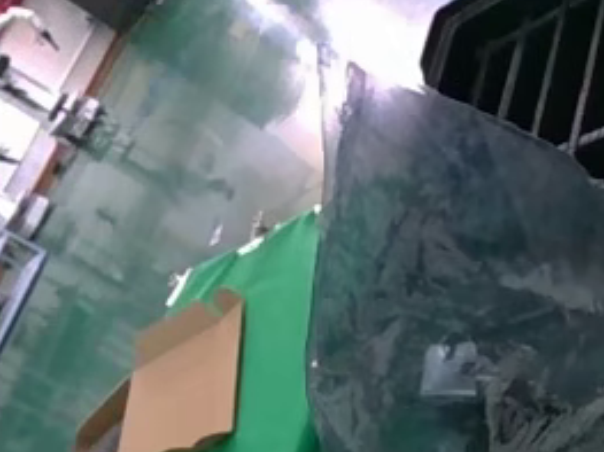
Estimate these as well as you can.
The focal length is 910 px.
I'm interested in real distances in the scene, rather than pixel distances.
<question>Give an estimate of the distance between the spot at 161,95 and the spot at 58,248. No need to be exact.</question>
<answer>Estimated: 1.4 meters.</answer>
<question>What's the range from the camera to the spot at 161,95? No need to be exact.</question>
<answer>6.4 meters from the camera.</answer>
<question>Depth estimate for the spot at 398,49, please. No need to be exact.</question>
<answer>Close to 3.4 meters.</answer>
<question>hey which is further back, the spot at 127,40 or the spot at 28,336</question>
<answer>The spot at 127,40 sits farther back.</answer>
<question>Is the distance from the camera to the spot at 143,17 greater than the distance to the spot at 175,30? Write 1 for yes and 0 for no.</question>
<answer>1</answer>
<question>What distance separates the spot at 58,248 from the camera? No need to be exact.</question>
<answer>About 6.7 meters from the camera.</answer>
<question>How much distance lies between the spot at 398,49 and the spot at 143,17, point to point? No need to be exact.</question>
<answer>roughly 5.5 meters</answer>
